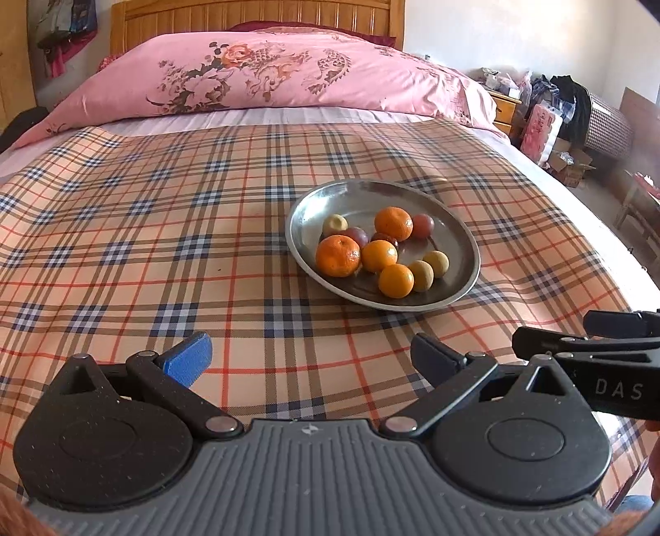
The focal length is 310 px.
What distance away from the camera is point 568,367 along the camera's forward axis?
85mm

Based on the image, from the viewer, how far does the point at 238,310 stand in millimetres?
258

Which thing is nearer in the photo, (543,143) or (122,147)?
(122,147)

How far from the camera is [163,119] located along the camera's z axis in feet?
2.344

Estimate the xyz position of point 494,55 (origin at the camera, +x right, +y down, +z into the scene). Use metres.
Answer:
(1.418, -1.617, 1.699)

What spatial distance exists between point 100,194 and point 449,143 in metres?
0.654

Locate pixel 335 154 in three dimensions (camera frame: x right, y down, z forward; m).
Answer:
(0.035, -0.175, 0.487)

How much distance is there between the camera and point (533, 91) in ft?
5.629

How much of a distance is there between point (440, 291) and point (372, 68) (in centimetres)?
84.0

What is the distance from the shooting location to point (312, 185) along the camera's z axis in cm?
41.9

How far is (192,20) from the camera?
4.510ft

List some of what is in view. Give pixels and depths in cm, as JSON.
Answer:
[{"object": "plaid bedcover", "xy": [124, 248], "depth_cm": 31.5}, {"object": "metal plate", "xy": [464, 285], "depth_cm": 26.5}]

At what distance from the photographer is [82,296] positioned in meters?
0.259

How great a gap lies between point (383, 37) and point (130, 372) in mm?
2154

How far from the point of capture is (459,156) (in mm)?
493

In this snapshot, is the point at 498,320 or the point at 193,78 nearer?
the point at 498,320

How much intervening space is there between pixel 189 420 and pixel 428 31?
2.398 m

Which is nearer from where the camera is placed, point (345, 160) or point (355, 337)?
point (355, 337)
